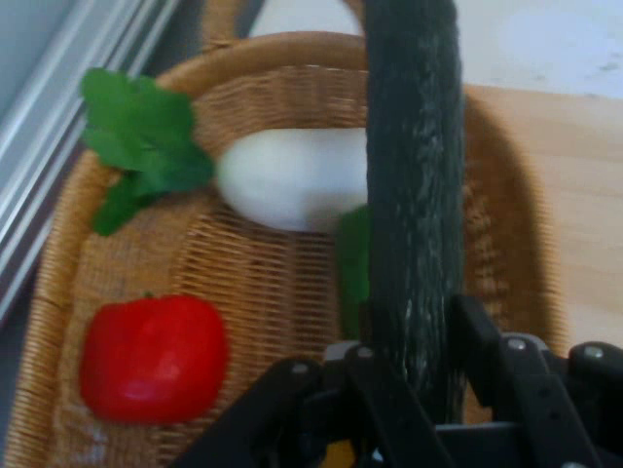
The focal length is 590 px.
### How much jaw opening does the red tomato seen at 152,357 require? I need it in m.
around 0.07 m

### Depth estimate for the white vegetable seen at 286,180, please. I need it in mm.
around 315 mm

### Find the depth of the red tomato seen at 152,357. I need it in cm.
around 28 cm

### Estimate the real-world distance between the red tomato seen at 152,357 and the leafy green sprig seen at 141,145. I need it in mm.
around 124 mm

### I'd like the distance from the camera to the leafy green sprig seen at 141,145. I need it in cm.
around 33 cm

